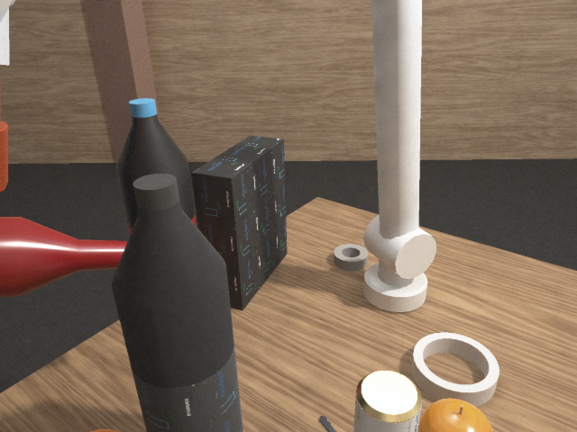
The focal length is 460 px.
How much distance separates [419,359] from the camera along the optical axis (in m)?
0.56

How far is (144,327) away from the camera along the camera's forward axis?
333 millimetres

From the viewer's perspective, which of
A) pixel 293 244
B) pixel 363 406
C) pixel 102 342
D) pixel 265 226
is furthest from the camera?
pixel 293 244

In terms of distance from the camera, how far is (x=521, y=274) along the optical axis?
749 millimetres

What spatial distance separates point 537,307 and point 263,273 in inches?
16.20

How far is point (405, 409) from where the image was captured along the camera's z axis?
36.2cm

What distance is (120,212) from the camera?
2.42 m

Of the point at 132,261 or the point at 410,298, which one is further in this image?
the point at 410,298

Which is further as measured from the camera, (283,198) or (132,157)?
(283,198)

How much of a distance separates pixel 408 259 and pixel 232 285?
253 millimetres

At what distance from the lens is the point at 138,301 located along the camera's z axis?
0.33m

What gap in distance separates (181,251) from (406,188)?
0.35 m

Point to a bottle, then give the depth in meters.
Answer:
[177, 317], 0.330 meters

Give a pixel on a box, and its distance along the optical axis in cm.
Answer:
(244, 212), 63.7 cm

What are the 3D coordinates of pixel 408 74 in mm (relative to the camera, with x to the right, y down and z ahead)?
(136, -161, 521)

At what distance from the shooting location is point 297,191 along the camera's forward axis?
2.61m

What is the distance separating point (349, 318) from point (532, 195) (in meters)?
2.22

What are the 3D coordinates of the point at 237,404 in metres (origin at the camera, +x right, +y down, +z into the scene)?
(-0.046, 0.172, 0.420)

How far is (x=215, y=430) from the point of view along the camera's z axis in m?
0.40
